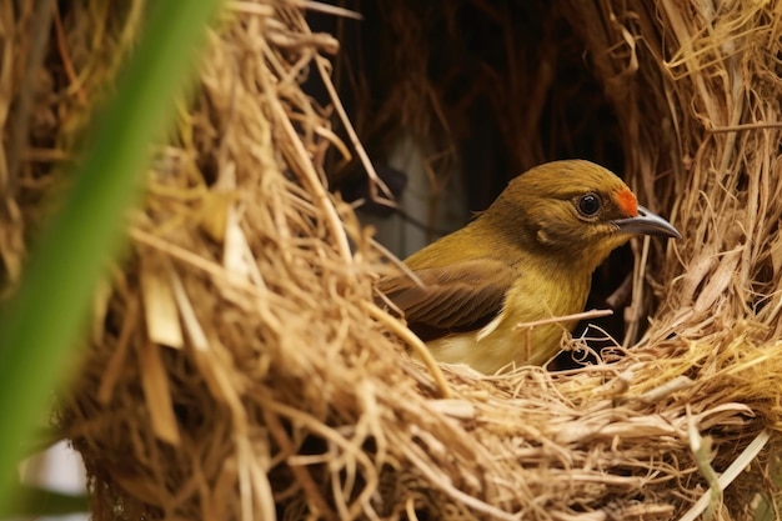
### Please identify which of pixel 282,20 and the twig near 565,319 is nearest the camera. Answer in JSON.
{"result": "pixel 282,20"}

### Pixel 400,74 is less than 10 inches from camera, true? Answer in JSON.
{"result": false}

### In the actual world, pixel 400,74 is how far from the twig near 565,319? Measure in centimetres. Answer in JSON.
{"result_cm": 13.7}

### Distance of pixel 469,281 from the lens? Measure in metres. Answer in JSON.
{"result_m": 0.456}

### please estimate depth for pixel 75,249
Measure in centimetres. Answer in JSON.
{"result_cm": 28.2}

